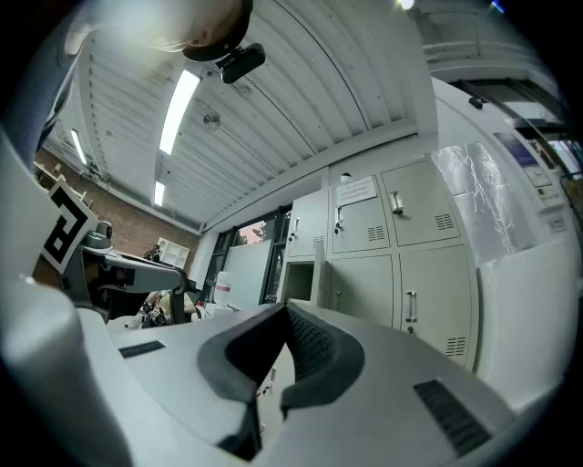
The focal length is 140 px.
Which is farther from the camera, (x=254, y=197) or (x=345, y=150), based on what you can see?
(x=254, y=197)

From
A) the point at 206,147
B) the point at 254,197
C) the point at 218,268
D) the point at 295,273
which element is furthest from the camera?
the point at 218,268

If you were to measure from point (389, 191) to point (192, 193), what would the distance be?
3542 mm

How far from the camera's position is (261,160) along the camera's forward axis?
6.186 ft

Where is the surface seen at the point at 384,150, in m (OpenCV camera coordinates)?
(1.024, -0.915, 1.167)

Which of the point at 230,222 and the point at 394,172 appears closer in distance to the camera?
the point at 394,172

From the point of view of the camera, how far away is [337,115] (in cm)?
118.1

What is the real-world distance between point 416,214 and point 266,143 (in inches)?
72.19

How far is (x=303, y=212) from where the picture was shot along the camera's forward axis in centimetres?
90.4

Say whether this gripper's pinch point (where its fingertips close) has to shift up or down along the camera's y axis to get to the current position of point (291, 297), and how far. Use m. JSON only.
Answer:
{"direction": "down", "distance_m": 0.322}

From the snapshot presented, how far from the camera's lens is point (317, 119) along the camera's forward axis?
49.73 inches

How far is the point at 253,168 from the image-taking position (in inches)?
80.21

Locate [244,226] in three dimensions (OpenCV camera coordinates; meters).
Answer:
(-1.058, -0.209, 3.180)

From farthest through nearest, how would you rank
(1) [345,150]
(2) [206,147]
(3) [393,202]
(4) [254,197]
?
(4) [254,197] → (2) [206,147] → (1) [345,150] → (3) [393,202]

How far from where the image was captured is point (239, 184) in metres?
2.411

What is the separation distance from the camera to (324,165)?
1.621m

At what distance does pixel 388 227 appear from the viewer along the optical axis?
0.520 metres

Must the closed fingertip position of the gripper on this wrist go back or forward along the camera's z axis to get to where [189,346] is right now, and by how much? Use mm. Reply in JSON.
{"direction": "back", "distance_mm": 67}

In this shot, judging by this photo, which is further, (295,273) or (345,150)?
(345,150)

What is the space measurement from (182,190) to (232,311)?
2849mm

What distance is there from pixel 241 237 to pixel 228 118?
2.324m

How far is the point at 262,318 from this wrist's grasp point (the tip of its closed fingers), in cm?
2.9

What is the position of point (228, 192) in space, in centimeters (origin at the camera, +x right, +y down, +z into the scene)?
(-126.4, -88.1, 265.9)

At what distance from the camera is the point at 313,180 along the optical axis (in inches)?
68.99

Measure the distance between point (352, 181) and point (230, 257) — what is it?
3010 millimetres

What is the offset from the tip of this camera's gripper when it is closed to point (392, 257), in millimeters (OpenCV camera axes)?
(413, 34, 362)

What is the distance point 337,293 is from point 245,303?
195.3 centimetres
